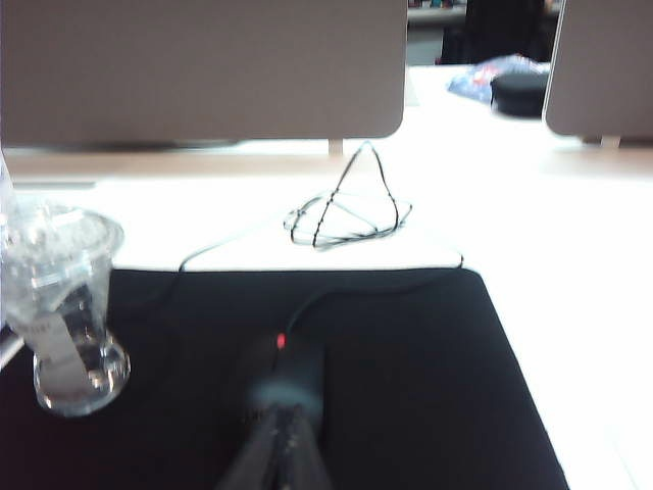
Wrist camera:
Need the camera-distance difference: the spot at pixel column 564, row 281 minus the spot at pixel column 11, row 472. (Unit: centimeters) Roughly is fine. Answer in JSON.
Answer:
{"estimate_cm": 14}
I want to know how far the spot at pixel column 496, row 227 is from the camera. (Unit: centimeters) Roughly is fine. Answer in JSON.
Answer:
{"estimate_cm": 49}
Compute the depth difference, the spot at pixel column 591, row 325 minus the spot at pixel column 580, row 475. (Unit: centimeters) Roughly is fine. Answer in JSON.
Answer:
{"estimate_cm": 10}
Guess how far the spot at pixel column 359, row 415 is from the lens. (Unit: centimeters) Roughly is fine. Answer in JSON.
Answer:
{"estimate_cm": 28}
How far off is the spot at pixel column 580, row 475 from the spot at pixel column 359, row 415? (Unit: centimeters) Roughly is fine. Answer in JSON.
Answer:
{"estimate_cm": 12}
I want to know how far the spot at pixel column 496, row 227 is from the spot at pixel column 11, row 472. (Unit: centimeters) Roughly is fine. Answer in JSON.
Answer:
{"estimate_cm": 45}
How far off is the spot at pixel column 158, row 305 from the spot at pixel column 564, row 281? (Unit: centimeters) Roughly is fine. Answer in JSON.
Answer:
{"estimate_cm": 35}
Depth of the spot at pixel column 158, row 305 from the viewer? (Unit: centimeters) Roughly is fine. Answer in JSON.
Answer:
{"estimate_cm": 39}
